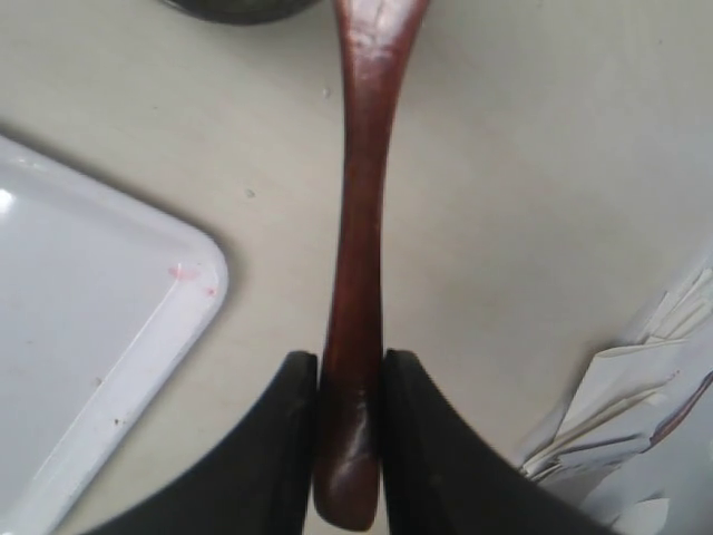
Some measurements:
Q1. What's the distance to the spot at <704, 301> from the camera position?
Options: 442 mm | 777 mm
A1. 442 mm

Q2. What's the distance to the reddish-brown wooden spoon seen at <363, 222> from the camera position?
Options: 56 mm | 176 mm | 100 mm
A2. 100 mm

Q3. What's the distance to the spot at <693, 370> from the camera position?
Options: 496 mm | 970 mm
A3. 496 mm

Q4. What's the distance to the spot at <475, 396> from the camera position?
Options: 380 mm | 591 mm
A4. 380 mm

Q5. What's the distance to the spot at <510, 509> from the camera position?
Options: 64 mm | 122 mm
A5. 64 mm

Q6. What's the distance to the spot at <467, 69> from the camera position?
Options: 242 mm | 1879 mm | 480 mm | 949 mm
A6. 242 mm

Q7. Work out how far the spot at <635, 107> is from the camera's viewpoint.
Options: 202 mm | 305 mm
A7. 305 mm

